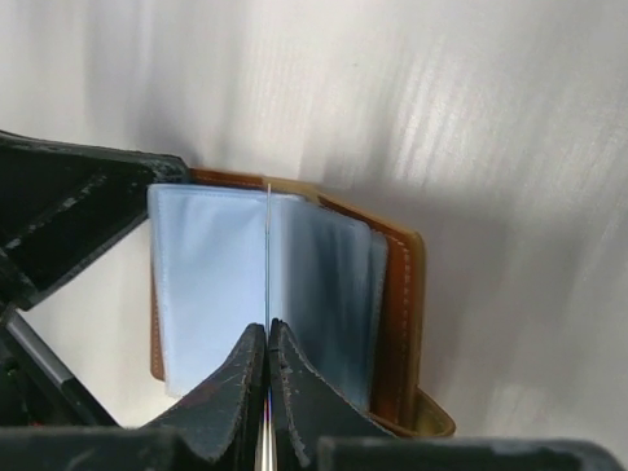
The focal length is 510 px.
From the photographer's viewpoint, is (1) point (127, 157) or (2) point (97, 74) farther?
(2) point (97, 74)

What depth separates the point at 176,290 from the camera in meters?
0.191

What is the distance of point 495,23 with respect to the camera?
13.9 cm

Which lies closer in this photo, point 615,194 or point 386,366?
point 615,194

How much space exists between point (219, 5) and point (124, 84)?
3.04 inches

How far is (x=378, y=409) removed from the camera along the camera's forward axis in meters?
0.161

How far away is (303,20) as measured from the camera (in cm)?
17.8

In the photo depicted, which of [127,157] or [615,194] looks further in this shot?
[127,157]

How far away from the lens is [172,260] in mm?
188

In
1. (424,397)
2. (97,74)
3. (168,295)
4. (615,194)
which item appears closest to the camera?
(615,194)

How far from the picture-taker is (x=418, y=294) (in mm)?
155

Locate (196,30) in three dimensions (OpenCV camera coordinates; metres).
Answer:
(-0.049, -0.085, 0.213)

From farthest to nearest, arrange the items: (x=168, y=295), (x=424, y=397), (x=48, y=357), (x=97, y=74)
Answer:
(x=48, y=357), (x=97, y=74), (x=168, y=295), (x=424, y=397)

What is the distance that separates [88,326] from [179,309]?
16.1cm

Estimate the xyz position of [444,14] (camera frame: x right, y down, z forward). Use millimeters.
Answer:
(36, -61, 147)

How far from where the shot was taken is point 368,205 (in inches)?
6.74

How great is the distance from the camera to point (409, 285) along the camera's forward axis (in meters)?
0.155

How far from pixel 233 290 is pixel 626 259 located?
0.118 metres

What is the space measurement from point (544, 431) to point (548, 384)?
1.4cm

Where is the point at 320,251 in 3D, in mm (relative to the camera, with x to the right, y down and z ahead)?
(2, 5, 157)

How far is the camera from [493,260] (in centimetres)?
14.7

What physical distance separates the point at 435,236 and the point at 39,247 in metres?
0.148

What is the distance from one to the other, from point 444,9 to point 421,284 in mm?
78
